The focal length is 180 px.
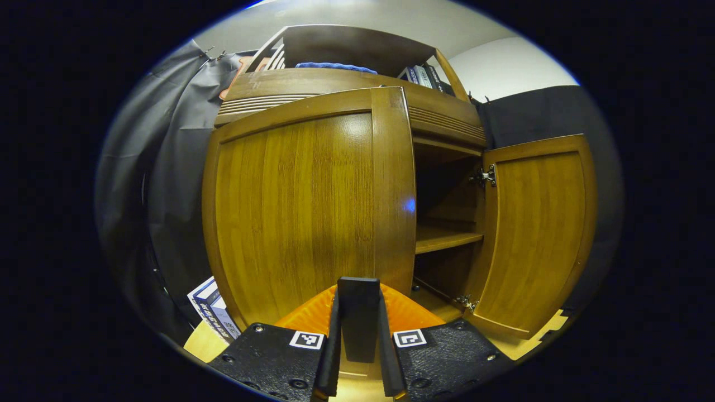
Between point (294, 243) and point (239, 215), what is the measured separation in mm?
70

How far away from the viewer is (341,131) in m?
0.136

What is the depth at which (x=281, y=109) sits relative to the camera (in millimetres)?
140

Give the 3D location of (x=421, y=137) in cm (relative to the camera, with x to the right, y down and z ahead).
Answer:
(11.4, -13.1, 27.5)

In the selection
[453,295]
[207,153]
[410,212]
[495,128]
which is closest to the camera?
[410,212]

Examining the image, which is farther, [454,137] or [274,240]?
[454,137]

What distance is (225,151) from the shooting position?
0.159 m

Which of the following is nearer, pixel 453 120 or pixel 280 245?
pixel 280 245

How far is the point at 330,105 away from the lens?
5.25 inches

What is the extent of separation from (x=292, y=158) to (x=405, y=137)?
3.75 inches

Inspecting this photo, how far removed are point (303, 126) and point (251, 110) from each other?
145 millimetres

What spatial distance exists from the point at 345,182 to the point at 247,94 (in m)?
0.250

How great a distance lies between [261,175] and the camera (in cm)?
14.7

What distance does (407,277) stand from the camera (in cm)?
13.1

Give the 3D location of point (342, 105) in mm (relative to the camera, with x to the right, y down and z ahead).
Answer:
(-12, -97, 133)

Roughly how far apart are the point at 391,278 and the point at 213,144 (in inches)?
10.52

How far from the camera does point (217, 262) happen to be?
6.99 inches

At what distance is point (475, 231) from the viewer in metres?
0.349

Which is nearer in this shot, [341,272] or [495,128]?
[341,272]

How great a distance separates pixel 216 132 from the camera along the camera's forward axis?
168mm

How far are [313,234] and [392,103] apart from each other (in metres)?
0.144

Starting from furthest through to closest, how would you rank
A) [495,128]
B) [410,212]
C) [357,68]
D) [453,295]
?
[495,128] → [453,295] → [357,68] → [410,212]

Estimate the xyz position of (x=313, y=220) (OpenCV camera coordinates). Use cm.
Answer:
(-3.4, 1.5, 14.0)
